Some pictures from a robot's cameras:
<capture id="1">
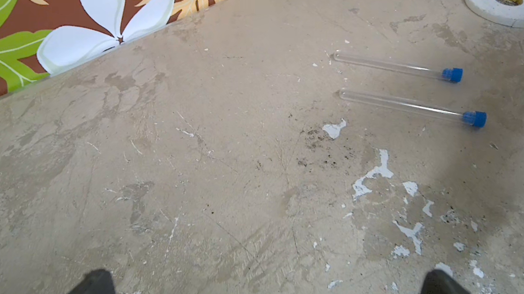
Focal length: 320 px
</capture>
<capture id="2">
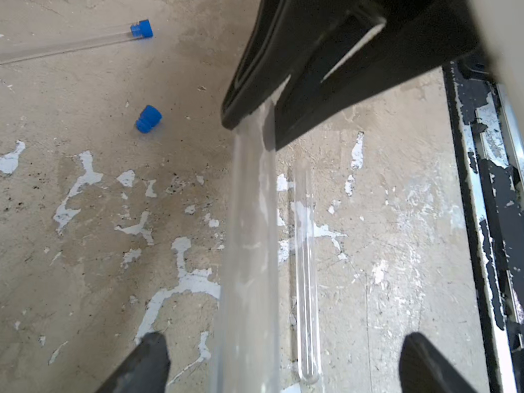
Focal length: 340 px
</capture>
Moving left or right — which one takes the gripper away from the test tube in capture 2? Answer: right
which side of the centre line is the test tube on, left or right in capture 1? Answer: right
